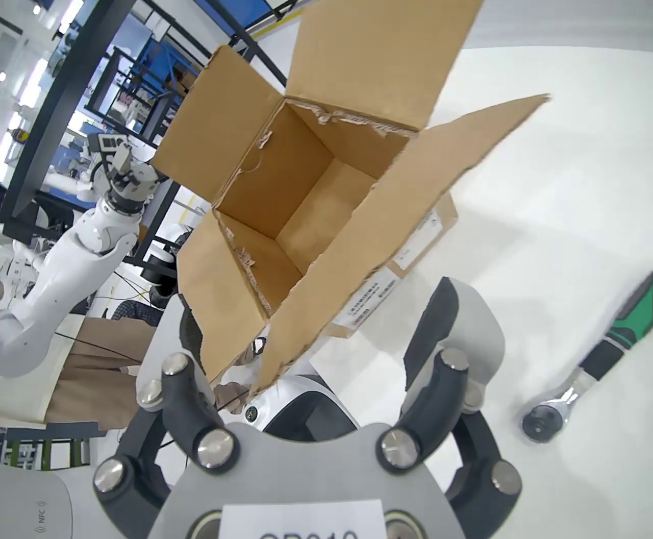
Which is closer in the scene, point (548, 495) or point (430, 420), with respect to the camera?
point (430, 420)

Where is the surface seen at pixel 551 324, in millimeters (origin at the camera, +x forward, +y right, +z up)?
(231, 235, -61)

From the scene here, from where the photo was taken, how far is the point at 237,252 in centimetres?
35.8

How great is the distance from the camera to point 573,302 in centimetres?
22.5

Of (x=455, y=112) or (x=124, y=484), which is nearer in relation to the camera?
(x=124, y=484)

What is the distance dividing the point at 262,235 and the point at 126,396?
719mm

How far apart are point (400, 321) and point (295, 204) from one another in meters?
0.334

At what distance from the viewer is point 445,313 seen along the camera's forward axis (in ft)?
0.272

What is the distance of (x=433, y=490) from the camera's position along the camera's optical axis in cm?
5.3

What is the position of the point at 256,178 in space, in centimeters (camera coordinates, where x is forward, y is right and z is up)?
(47.7, -11.7, 16.4)

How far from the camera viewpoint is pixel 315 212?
1.645 ft

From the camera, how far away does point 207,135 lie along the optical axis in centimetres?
42.6

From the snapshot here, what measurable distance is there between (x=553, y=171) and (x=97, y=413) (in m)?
1.143

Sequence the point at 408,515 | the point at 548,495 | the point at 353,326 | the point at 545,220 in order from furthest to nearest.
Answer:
the point at 353,326 → the point at 545,220 → the point at 548,495 → the point at 408,515

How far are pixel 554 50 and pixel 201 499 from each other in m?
0.559

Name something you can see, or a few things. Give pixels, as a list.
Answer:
- green-handled wrench (592, 367)

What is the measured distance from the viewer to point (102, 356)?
740 mm

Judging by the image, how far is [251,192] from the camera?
1.596 feet
